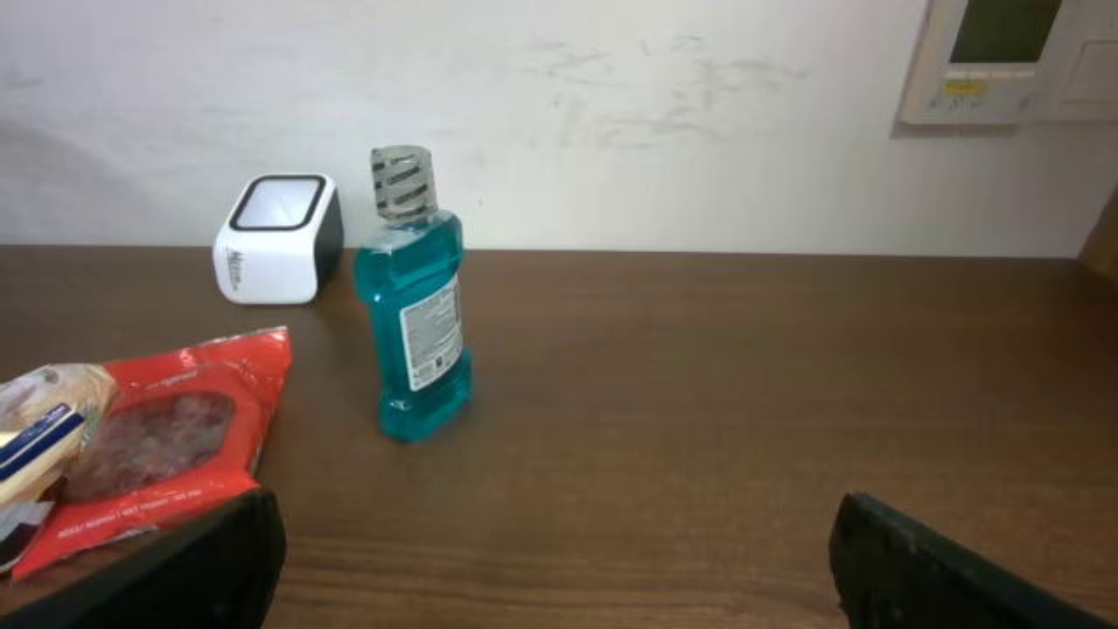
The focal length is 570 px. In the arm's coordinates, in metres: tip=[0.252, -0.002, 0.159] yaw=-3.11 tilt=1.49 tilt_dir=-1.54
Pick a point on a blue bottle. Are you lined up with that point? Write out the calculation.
Blue bottle: pixel (409, 259)
Where the gripper would land if it went straight down: below the image
Error right in the image ≈ -0.077 m
Error up in the image ≈ 0.212 m
Image right, in the arm's axes = (cos(yaw), sin(yaw)) = (cos(-3.11), sin(-3.11)) = (-1.000, -0.032)
Image up, in the arm's axes = (-sin(yaw), cos(yaw)) = (0.032, -1.000)
Move = error right × image right + error up × image up = -0.077 × (-1.000, -0.032) + 0.212 × (0.032, -1.000) = (0.084, -0.210) m
Goal = tip + move = (0.252, -0.002) + (0.084, -0.210) = (0.336, -0.212) m
Length of the move = √(0.084² + (-0.210)²) = 0.226 m
Lined up (within 0.02 m)? 0.226 ≥ 0.02, so no
